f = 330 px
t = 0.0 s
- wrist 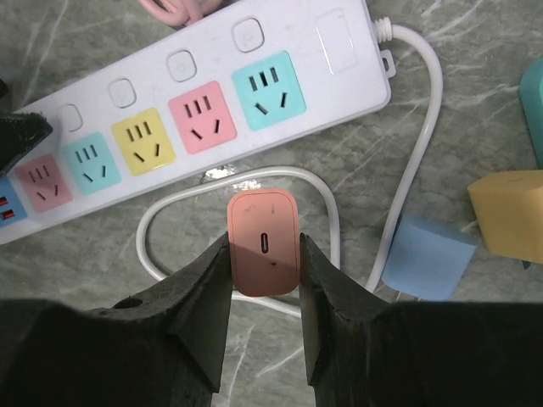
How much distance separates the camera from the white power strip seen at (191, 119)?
About 19.4 centimetres
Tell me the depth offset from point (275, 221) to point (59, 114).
About 8.0 centimetres
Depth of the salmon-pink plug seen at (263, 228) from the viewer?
About 12.9 centimetres
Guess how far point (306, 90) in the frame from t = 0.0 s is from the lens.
About 17.8 centimetres
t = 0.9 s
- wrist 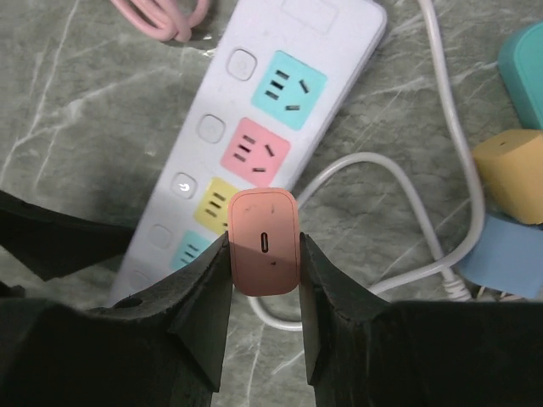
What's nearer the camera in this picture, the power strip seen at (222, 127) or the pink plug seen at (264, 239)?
The pink plug
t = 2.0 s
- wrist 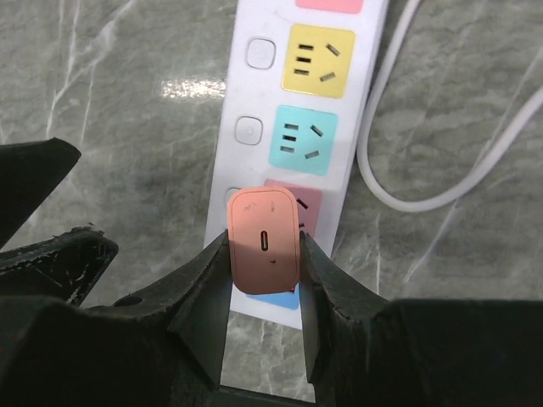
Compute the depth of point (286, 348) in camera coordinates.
About 24.4 centimetres
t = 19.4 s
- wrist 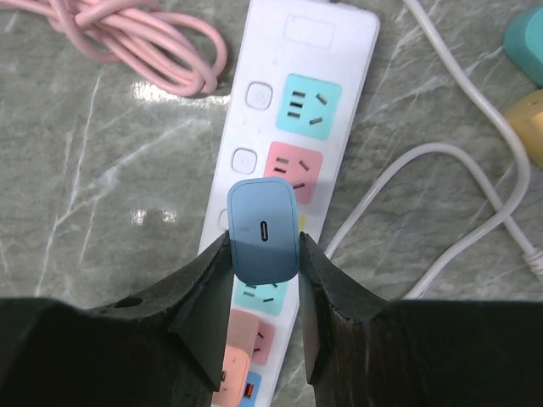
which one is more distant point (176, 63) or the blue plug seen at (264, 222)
Point (176, 63)
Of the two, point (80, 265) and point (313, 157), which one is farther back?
Point (80, 265)
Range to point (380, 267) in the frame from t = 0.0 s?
About 22.2 centimetres
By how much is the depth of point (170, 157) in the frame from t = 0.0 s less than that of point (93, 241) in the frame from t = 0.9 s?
3.5 centimetres
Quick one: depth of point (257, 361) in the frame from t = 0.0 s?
About 26.8 centimetres
